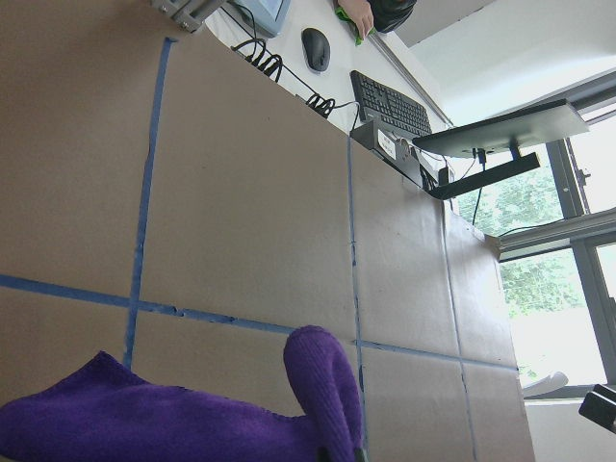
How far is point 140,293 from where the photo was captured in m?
0.461

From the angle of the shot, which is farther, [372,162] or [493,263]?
[493,263]

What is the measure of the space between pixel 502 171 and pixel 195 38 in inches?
33.32

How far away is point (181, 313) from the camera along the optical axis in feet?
1.614

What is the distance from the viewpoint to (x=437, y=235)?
3.624 ft

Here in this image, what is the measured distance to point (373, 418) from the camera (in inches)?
28.03

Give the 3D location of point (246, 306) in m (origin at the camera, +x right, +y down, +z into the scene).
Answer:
(-0.078, 0.093, 0.568)

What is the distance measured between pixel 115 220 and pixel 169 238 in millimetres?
64

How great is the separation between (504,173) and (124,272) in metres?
0.996

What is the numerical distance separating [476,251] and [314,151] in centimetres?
73.4

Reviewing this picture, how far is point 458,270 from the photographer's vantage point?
3.773 ft

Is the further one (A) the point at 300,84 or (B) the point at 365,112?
(B) the point at 365,112

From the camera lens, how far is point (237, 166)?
2.037ft

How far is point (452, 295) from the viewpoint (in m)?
1.081

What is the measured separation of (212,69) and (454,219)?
0.826m

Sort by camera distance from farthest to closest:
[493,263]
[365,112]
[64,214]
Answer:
1. [493,263]
2. [365,112]
3. [64,214]

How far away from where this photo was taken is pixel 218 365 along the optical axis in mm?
512

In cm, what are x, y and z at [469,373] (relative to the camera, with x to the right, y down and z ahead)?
(37.1, 32.4, 103.3)

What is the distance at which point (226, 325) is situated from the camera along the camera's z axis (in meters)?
0.535

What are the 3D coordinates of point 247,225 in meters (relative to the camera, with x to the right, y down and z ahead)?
(-0.082, -0.011, 0.608)

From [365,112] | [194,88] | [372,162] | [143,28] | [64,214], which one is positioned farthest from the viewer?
[365,112]

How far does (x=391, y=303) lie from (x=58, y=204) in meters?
0.599

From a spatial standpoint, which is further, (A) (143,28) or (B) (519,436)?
(B) (519,436)
